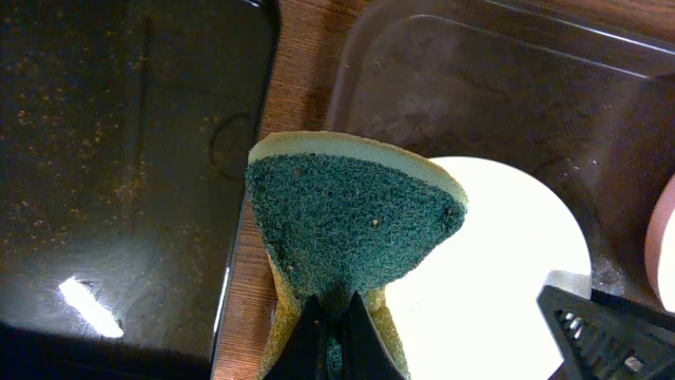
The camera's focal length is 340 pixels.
### Estimate depth: the point at (555,95).
Roughly 205 mm

### What's the straight distance from the point at (89,337) over to the point at (165,245)?
Roughly 90 mm

### If I'm looking through this camera, how far away is the point at (210,222)?
Roughly 216 mm

### What is the distance between the camera and the point at (165,245)?
Roughly 218 mm

### Quick one: depth of the point at (416,40)?
Roughly 195 mm

